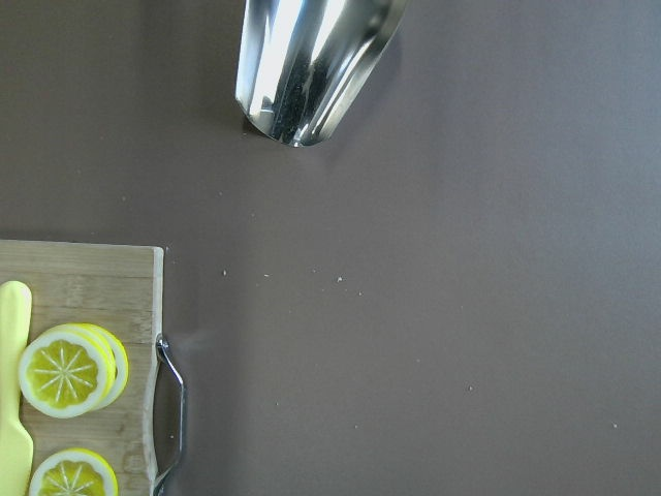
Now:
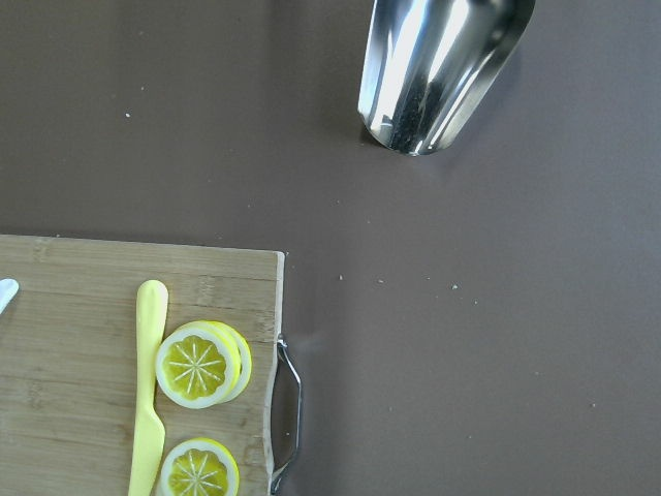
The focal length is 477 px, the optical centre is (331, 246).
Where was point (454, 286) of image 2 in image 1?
[339, 279]
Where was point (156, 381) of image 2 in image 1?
[20, 391]
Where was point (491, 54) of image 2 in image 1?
[369, 42]
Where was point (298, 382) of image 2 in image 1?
[181, 383]
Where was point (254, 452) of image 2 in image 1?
[134, 458]
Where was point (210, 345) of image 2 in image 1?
[79, 350]
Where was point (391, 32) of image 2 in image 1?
[268, 15]
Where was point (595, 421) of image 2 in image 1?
[473, 403]
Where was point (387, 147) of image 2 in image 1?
[269, 136]
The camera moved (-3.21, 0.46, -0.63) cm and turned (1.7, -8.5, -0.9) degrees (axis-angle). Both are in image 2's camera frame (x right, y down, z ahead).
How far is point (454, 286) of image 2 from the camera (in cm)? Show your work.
Match in image 1: (339, 279)
Lens distortion: small
With the camera's turn undone = (339, 279) rotated by (-1.7, 8.5, 0.9) degrees = (410, 295)
Parallax in x = 410 - 454 = -44 px
Pixels from centre = 410 - 331 = 79 px
Depth = (focal length * move right - pixels from centre * move ahead) / parallax = (477 * (-3.21) - 79 * (-0.63)) / (-44) = (-1531.17 - (-49.77)) / (-44) = -1481.4 / (-44) = 33.7 cm
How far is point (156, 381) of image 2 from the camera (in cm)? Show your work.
Match in image 1: (20, 391)
Lens distortion: small
With the camera's turn undone = (20, 391) rotated by (-1.7, 8.5, 0.9) degrees = (108, 390)
Parallax in x = 108 - 156 = -48 px
Pixels from centre = 108 - 331 = -223 px
Depth = (focal length * move right - pixels from centre * move ahead) / parallax = (477 * (-3.21) - (-223) * (-0.63)) / (-48) = (-1531.17 - 140.49) / (-48) = -1671.66 / (-48) = 34.8 cm
